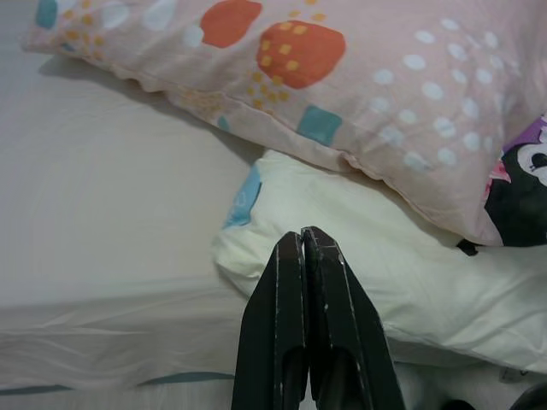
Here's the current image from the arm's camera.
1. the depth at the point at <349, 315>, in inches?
2.8 in
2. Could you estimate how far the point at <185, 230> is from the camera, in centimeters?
36.5 cm
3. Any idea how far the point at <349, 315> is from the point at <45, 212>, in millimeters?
439 mm
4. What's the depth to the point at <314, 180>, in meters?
0.300 m
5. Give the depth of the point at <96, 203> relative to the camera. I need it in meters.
0.400 m
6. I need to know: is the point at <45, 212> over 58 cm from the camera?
No
